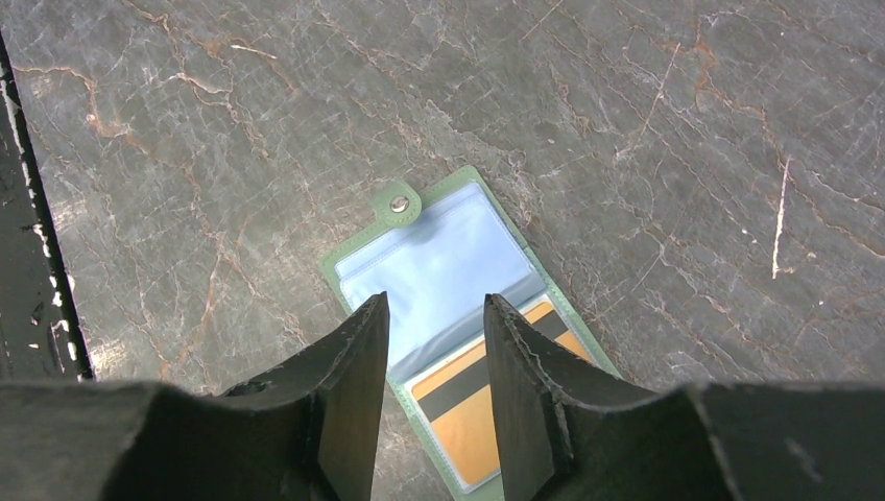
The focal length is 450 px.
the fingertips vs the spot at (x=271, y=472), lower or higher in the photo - higher
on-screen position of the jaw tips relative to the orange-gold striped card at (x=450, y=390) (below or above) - above
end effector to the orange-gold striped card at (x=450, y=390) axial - 9 millimetres
